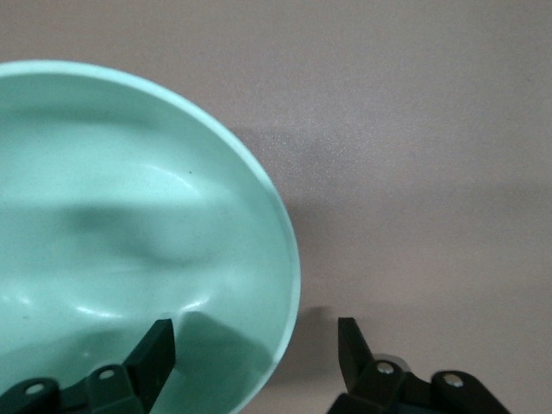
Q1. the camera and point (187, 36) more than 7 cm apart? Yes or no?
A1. yes

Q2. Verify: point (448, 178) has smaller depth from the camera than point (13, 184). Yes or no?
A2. no

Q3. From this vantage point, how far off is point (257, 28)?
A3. 15 cm

